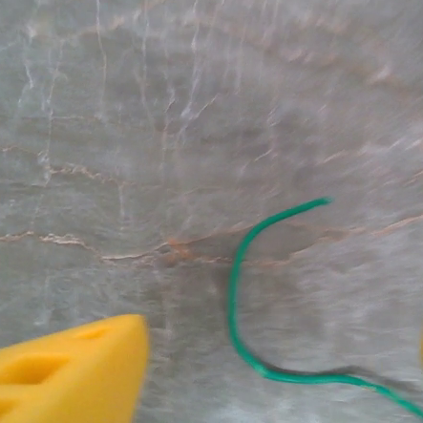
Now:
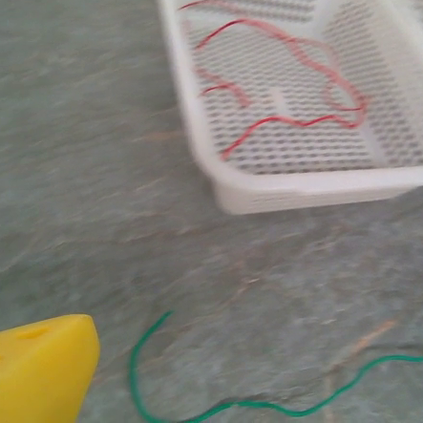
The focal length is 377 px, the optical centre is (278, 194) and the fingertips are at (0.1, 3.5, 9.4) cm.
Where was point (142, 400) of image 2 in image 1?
[237, 314]
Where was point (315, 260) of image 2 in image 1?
out of view
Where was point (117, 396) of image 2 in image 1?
[206, 290]
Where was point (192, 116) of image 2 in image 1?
out of view
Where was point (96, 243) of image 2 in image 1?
[243, 43]
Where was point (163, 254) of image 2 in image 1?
[337, 102]
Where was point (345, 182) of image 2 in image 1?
out of view
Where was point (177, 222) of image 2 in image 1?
[374, 58]
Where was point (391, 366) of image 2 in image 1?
out of view
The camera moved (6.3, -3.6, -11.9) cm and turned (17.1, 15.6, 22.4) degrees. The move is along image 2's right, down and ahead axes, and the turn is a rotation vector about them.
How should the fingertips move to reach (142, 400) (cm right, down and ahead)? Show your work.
In image 1: (237, 314)
Lens distortion: small
With the camera's turn undone = (237, 314) rotated by (-17.1, -15.6, -22.4) degrees = (200, 496)
Shift in y = 496 − 400 = 96 px
Pixels from centre = 496 − 194 = 302 px
Depth = (focal length × move down − pixels from centre × move ahead) / shift = (377 × (-3.6) − 302 × (-11.9)) / 96 = (-1357.2 − (-3593.8)) / 96 = 2236.6 / 96 = 23.3 cm
Right of the camera ≈ -8.5 cm
Down from the camera ≈ 12.9 cm
From the fingertips = (right, down, depth) − fingertips = (-8.5, 12.9, 23.3) − (0.1, 3.5, 9.4) = (-8.6, 9.4, 13.9) cm
Would closing now pinch that exact spot? no
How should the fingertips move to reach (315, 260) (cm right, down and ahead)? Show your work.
In image 1: out of view, so can't triangulate
Depth by eye ≈ 33.6 cm
Right of the camera = (x − centre x) × depth / focal length = (315 − 278) × 33.6 / 377 = 3.3 cm
Down from the camera = (y − centre y) × depth / focal length = (260 − 194) × 33.6 / 377 = 5.9 cm
From the fingertips = (right, down, depth) − fingertips = (3.3, 5.9, 33.6) − (0.1, 3.5, 9.4) = (3.2, 2.4, 24.2) cm
Would closing now pinch that exact spot? no
